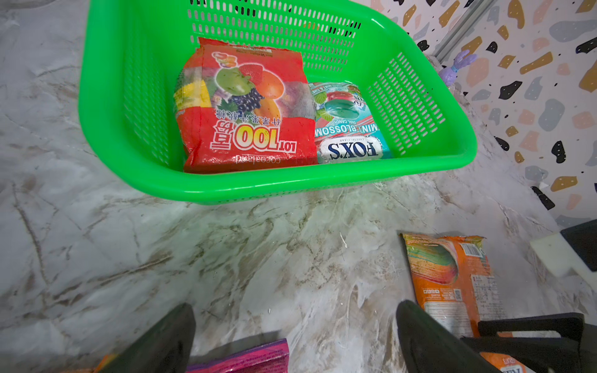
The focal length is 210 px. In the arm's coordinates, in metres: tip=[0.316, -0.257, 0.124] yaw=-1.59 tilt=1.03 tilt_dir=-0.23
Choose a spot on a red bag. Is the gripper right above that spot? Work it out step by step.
Red bag: pixel (245, 104)
Going straight down, the gripper lands at: (255, 318)
Offset right in the image ≈ -0.036 m
Offset up in the image ≈ 0.167 m
Image right, in the arm's axes = (cos(yaw), sin(yaw)) = (cos(-1.59), sin(-1.59)) = (-0.019, -1.000)
Image up, in the arm's axes = (-sin(yaw), cos(yaw)) = (1.000, -0.019)
Move = offset right × image right + offset up × image up = -0.036 × (-0.019, -1.000) + 0.167 × (1.000, -0.019) = (0.168, 0.033) m
New position = tip + move = (0.316, -0.257) + (0.168, 0.033) = (0.484, -0.224) m
Length of the move = √(0.168² + 0.033²) = 0.171 m
Lined up (within 0.02 m)? 0.171 ≥ 0.02, so no
